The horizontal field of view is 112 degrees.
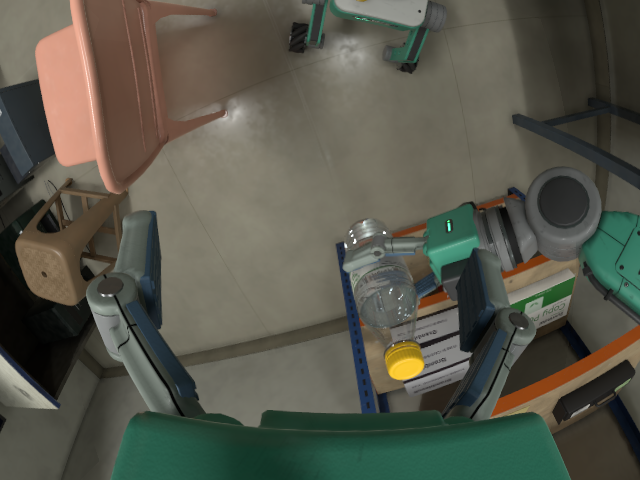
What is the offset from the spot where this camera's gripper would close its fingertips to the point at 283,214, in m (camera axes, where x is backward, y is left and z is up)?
(-1.250, 0.155, 0.113)

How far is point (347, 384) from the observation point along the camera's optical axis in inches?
53.24

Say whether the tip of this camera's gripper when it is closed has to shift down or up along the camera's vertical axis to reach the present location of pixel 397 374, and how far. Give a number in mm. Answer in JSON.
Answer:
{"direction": "down", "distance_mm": 106}

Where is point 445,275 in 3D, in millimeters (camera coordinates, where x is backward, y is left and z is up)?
(-275, -112, -32)

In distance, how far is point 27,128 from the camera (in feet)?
2.821

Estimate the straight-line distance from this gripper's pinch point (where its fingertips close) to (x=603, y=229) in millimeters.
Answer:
242

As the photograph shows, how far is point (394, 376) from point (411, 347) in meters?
0.029

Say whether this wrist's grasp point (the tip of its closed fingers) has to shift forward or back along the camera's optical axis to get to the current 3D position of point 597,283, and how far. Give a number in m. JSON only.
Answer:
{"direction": "forward", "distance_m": 0.072}

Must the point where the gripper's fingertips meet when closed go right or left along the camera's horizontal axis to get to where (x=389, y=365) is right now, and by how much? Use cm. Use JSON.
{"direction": "right", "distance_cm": 5.7}

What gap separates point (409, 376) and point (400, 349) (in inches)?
1.13

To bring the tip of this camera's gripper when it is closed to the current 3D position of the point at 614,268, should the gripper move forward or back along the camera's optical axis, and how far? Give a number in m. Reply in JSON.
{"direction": "forward", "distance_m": 0.056}

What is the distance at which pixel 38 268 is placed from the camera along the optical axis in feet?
2.964

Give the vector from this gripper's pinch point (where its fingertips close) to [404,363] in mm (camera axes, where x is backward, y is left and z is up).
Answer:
(-114, -67, -93)

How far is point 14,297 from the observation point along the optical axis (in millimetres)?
1327

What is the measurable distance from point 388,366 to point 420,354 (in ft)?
0.092

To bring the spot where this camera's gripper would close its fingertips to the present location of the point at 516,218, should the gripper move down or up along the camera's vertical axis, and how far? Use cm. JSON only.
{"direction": "up", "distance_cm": 2.4}

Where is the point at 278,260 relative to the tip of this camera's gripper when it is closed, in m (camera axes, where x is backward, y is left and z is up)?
(-1.371, 0.191, -0.090)

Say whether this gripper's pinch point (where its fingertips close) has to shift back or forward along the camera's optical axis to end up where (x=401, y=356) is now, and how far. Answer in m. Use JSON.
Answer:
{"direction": "forward", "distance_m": 0.115}

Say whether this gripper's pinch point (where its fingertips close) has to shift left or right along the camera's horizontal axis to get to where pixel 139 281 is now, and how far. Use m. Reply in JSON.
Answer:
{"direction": "left", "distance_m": 0.050}

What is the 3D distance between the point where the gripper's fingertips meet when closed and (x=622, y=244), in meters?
0.248
